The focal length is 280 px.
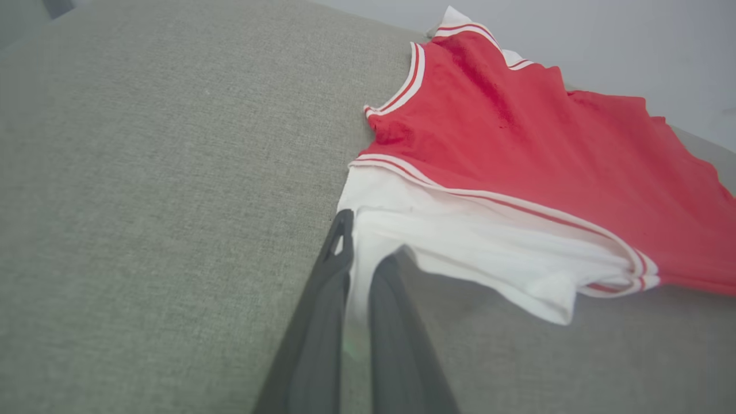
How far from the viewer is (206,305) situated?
13.7 cm

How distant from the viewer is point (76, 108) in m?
0.186

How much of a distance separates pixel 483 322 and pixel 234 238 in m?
0.151

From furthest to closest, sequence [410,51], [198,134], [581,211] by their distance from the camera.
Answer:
[410,51]
[581,211]
[198,134]

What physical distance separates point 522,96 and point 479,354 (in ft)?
0.893

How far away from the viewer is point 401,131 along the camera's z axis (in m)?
0.223

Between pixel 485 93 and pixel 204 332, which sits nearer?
pixel 204 332

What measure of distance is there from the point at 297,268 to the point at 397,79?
0.694ft

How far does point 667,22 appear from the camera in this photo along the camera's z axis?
1.520ft

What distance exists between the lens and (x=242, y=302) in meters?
0.142

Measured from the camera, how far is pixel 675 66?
1.692 feet

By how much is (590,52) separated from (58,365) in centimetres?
78.9

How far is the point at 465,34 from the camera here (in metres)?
0.335

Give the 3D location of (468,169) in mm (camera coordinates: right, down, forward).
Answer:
(79, -21, 216)

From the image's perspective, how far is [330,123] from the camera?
0.725 ft

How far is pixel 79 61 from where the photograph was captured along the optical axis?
0.216m

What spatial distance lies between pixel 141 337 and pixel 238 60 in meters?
0.224

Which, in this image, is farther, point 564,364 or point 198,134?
point 198,134

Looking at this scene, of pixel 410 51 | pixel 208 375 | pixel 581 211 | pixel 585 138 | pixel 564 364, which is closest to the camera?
pixel 208 375

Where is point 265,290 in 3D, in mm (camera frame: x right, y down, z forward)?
(-52, 48, 146)

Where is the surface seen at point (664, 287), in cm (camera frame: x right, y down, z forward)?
(22.9, 6.9, 20.2)

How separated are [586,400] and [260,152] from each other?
0.250 metres
